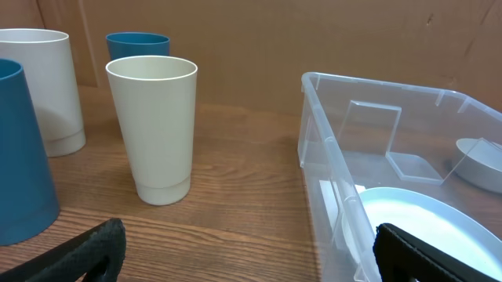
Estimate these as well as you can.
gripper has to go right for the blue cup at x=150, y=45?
no
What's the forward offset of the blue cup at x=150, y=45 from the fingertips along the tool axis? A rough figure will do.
about 30 centimetres
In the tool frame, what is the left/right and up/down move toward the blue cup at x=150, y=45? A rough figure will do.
14 centimetres to the left, 4 centimetres up
